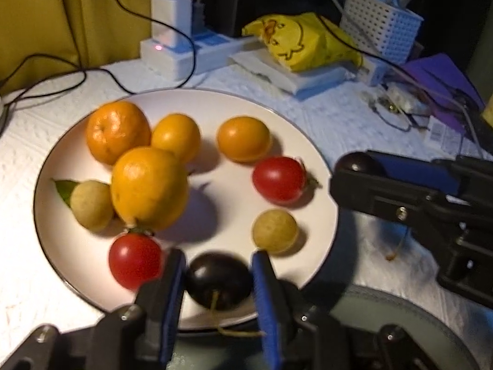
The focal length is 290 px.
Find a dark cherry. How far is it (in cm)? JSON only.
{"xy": [218, 282], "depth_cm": 10.5}
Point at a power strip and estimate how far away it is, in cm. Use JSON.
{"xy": [182, 51], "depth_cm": 27.2}
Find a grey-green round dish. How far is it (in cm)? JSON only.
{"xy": [429, 335], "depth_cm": 12.4}
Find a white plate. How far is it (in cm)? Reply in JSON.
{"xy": [226, 198], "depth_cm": 17.8}
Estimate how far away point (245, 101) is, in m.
0.212
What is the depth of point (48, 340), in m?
0.061
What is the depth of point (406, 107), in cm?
28.0
